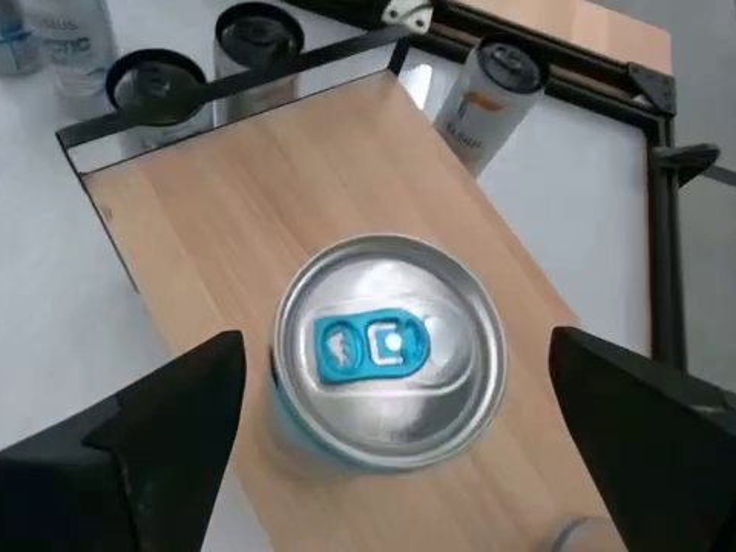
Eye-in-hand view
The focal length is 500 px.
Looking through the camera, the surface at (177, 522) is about 0.077 metres away.
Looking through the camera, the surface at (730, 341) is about 1.577 metres away.
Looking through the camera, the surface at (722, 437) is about 0.066 metres away.
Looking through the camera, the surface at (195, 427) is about 0.083 metres away.
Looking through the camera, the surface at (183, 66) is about 0.277 metres away.
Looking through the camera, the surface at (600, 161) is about 0.540 metres away.
